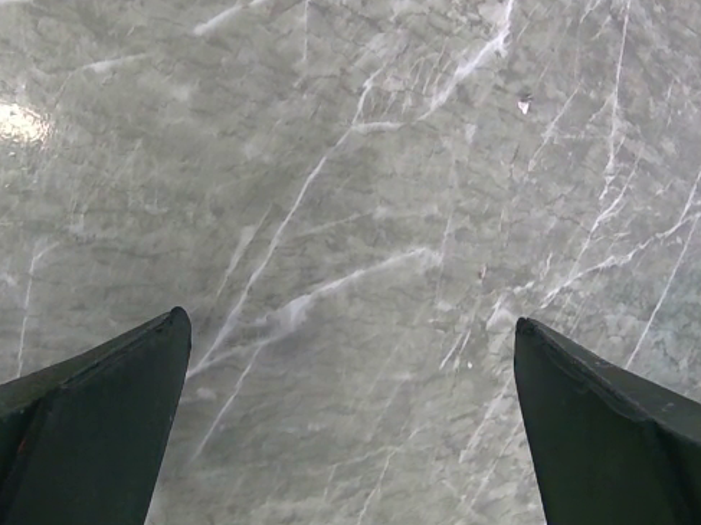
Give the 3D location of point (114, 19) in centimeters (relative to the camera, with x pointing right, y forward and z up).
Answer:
(-9.1, 22.0, 9.4)

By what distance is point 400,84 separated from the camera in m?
0.29

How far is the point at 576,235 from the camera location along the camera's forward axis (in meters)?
0.37

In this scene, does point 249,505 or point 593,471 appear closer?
point 593,471

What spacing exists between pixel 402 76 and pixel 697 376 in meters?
0.38

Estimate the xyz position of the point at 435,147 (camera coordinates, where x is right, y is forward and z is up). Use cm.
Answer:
(4.6, 30.5, 6.3)

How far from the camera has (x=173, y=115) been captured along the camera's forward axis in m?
0.23

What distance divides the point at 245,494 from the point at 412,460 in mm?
99

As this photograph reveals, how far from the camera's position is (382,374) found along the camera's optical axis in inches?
11.90

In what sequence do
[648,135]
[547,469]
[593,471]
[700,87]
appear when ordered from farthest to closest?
[700,87] > [648,135] > [547,469] > [593,471]

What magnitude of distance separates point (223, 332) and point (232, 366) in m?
0.02

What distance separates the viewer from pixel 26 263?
0.21m

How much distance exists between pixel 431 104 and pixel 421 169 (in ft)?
0.12

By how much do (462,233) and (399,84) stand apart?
0.298 ft

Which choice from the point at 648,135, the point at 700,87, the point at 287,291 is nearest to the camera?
the point at 287,291

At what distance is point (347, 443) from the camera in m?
0.30

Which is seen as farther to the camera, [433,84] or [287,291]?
[433,84]

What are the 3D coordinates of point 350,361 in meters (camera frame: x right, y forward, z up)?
(0.000, 0.292, -0.051)

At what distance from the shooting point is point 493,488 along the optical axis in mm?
356

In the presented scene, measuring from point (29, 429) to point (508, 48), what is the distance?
1.039 ft

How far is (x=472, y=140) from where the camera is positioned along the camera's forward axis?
1.044ft

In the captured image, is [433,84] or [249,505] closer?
[249,505]

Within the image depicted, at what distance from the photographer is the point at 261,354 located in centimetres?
26.6
